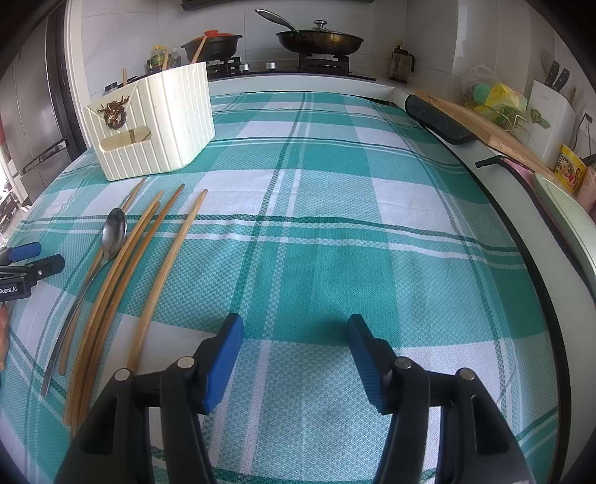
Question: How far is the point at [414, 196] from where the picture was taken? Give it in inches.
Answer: ~7.9 in

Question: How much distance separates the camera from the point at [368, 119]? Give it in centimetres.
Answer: ~36.4 cm

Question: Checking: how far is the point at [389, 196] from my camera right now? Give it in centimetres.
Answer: ~20.0 cm

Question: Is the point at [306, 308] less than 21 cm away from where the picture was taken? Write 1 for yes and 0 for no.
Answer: 1

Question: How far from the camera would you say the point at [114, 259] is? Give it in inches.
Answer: ~5.9 in

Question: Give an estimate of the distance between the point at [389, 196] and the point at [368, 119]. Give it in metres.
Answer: ~0.268 m

